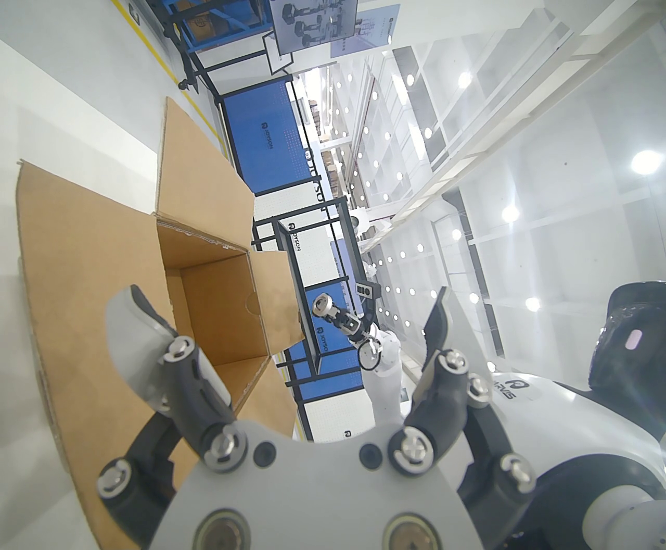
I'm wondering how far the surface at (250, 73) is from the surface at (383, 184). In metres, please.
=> 3.82
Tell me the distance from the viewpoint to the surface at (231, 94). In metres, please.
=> 3.45
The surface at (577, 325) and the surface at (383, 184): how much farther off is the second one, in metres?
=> 2.48
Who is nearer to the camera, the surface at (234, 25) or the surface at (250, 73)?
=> surface at (234, 25)
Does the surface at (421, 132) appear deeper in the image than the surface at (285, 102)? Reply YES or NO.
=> YES
